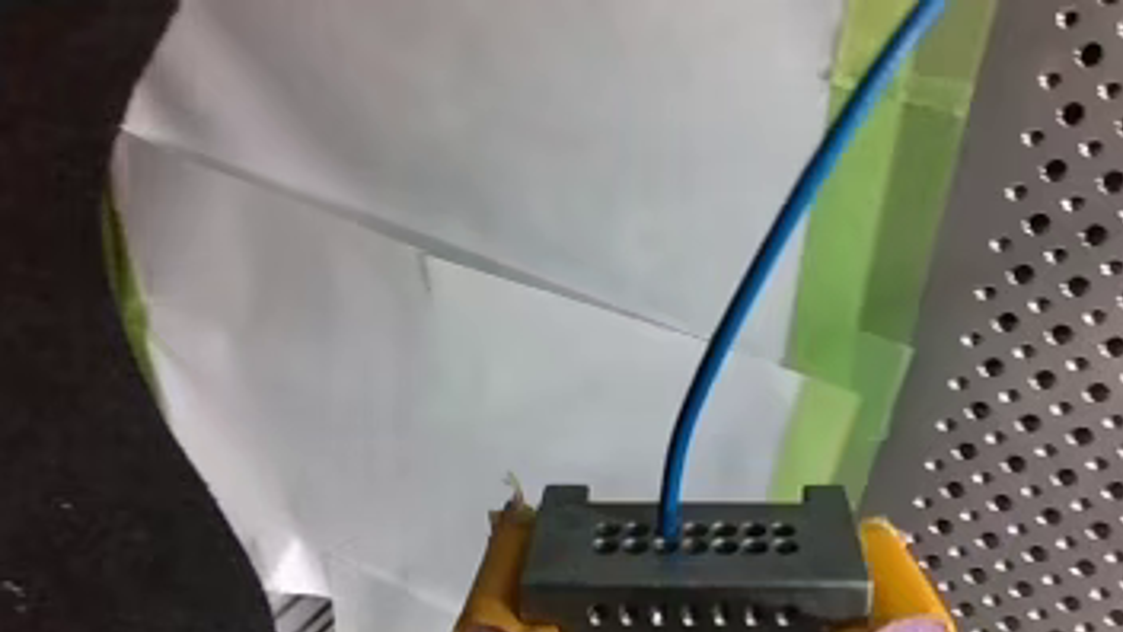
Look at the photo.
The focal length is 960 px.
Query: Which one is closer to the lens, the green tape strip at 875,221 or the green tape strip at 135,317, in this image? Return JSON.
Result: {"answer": "green tape strip at 875,221"}
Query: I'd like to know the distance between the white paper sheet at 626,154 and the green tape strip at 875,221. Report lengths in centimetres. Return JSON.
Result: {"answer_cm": 10.8}
